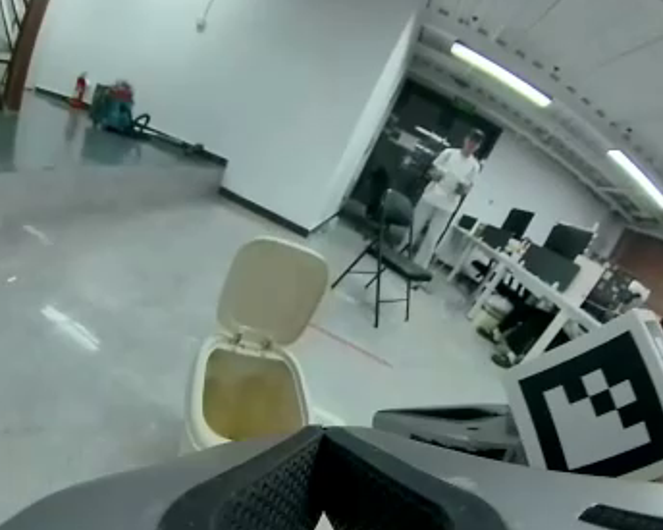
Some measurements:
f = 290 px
how far is it the spot at (112, 224) to the spot at (426, 274)
Options: 0.49 meters | 0.97 meters | 1.91 meters | 3.75 meters
1.91 meters
how far is it the spot at (440, 265) to the spot at (303, 367)
Options: 4.03 meters | 6.93 meters | 11.92 meters
4.03 meters
how far is it the spot at (105, 45) to the spot at (480, 197)
Options: 5.65 meters | 25.24 meters | 11.94 meters | 53.35 meters
5.65 meters
